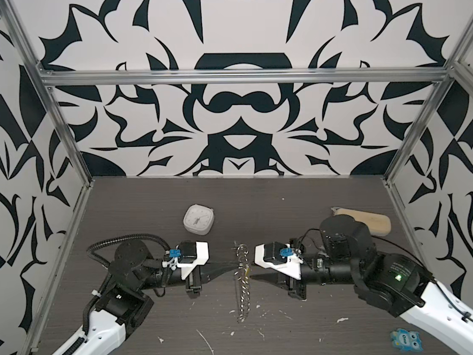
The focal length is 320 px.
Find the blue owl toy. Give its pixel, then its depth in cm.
(411, 342), 83.3 cm
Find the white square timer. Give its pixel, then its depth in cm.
(198, 219), 106.4 cm
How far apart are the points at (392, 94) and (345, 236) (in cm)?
75.7
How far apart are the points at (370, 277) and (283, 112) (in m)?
0.72
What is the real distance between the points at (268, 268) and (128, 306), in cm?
25.7
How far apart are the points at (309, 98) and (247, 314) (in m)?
0.73
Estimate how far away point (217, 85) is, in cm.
99.2
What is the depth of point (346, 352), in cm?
83.8
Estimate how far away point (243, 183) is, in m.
1.24
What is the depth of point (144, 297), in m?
0.58
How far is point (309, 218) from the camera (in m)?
0.53
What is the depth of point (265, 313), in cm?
89.9
